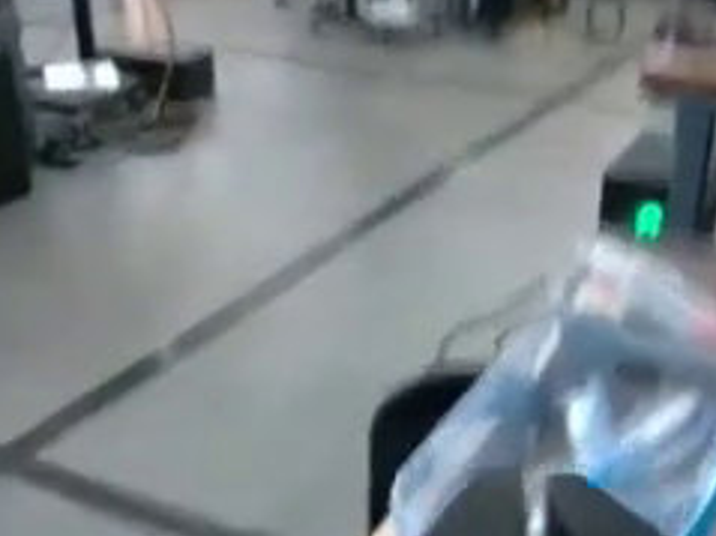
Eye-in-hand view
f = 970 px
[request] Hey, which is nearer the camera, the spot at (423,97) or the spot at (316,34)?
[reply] the spot at (423,97)
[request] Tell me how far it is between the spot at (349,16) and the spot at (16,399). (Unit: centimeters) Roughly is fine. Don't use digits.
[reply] four hundred seven centimetres
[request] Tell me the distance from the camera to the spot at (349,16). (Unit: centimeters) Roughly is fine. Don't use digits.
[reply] five hundred eighty-nine centimetres
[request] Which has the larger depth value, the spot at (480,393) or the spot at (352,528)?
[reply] the spot at (352,528)
